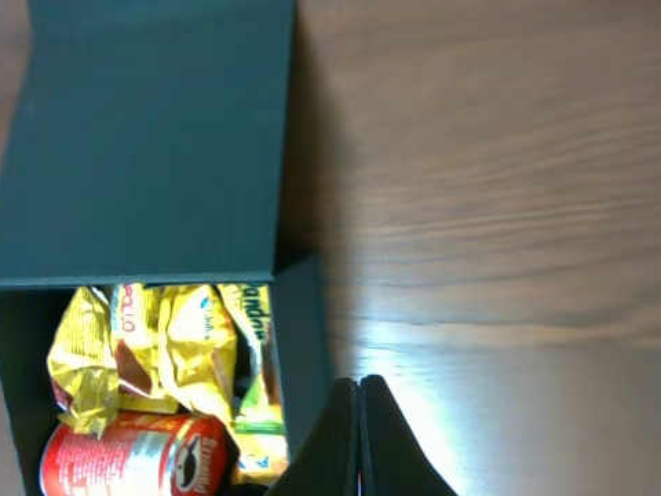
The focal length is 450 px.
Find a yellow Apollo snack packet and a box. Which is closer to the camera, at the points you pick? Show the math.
Yellow Apollo snack packet: at (83, 369), depth ≈ 30.7 cm
Box: at (138, 192), depth ≈ 25.9 cm
Depths: 25.9 < 30.7
Closer to the camera: box
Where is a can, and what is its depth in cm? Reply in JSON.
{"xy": [161, 455], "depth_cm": 28.5}
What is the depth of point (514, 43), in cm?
25.7
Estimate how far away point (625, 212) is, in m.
0.260
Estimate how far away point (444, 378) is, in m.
0.302
